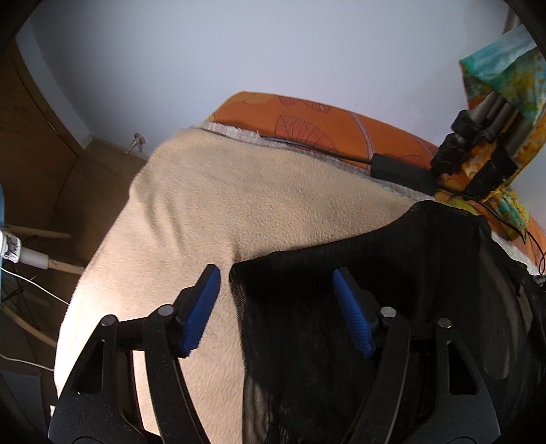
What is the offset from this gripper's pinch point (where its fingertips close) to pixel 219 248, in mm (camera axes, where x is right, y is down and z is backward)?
(-38, -14, -9)

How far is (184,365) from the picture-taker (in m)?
0.10

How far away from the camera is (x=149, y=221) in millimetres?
152

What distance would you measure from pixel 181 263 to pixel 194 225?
0.03m

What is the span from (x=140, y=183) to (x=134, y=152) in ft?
2.23

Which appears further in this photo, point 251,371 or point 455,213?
point 455,213

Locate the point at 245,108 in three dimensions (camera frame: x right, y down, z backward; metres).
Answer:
(-0.033, -0.125, -0.220)

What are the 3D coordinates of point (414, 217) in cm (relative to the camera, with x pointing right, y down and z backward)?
(9.9, 0.2, -12.5)

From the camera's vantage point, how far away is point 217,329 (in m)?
0.11

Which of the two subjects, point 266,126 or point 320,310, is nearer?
point 320,310

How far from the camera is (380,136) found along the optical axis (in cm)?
18.4

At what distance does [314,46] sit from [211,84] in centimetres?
17.2

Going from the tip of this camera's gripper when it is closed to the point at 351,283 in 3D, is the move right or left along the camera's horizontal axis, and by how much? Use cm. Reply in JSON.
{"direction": "right", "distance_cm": 3.5}

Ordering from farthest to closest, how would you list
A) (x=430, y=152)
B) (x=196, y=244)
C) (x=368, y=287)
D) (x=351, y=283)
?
(x=430, y=152)
(x=196, y=244)
(x=368, y=287)
(x=351, y=283)

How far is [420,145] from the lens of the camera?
178mm

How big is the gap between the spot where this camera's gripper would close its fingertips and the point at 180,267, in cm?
6.7

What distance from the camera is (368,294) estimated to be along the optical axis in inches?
3.21

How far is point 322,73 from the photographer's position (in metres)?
0.18

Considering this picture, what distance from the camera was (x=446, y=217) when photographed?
0.12 meters

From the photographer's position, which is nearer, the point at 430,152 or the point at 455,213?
the point at 455,213

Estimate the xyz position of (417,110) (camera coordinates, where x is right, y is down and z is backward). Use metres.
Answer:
(0.148, -0.109, -0.160)

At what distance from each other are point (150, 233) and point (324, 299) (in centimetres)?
13.7

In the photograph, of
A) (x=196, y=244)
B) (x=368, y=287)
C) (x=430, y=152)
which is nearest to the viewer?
(x=368, y=287)

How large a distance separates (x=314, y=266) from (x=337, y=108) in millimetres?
182

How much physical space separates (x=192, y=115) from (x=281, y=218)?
1.060 feet

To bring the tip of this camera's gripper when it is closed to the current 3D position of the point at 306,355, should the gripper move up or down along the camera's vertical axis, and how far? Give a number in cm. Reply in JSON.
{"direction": "down", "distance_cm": 4.1}

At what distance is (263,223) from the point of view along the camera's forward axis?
14.4 cm
